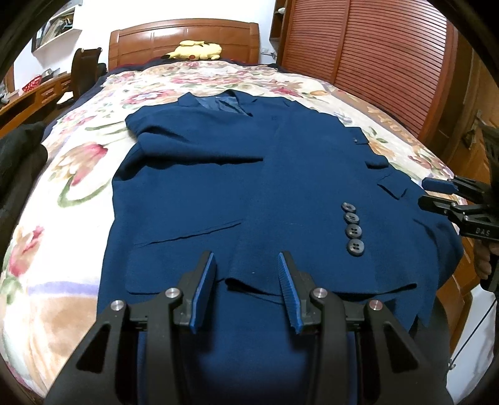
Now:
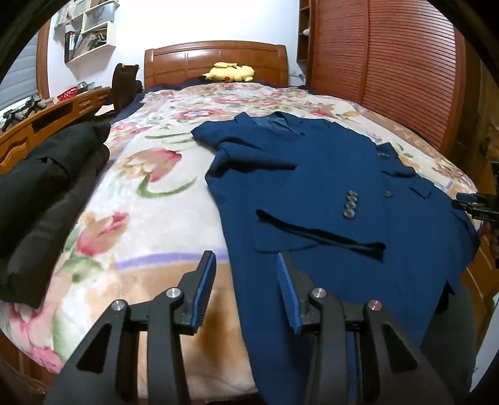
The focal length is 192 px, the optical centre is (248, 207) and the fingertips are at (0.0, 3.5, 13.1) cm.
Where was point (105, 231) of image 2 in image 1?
[26, 250]
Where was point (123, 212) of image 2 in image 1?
[41, 226]
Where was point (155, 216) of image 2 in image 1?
[65, 230]
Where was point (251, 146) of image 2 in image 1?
[171, 135]
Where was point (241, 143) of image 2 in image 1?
[160, 132]
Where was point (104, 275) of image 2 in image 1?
[23, 299]
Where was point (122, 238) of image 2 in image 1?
[35, 258]
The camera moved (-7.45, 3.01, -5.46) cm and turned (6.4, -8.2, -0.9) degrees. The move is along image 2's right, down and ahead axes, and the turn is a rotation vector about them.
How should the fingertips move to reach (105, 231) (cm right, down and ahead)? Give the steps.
Same point in image 1: (26, 250)
Lens distortion: too large to triangulate
Depth by eye ≈ 18.6 cm
Right of the camera ≈ -17.5 cm
Down from the camera ≈ 3.0 cm
From the fingertips = (right, down, depth) - fingertips = (-17.5, 3.0, 18.6) - (0.0, 3.5, 13.1) = (-17.5, -0.5, 5.5) cm
Is that point where the fingertips would close? no
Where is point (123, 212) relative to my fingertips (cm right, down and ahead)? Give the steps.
Same point in image 1: (41, 226)
Lens distortion: too large to triangulate
Depth by eye ≈ 22.0 cm
Right of the camera ≈ -16.9 cm
Down from the camera ≈ 0.7 cm
From the fingertips = (right, down, depth) - fingertips = (-16.9, 0.7, 22.0) - (0.0, 3.5, 13.1) = (-16.9, -2.8, 8.9) cm
Is that point where the fingertips would close? no
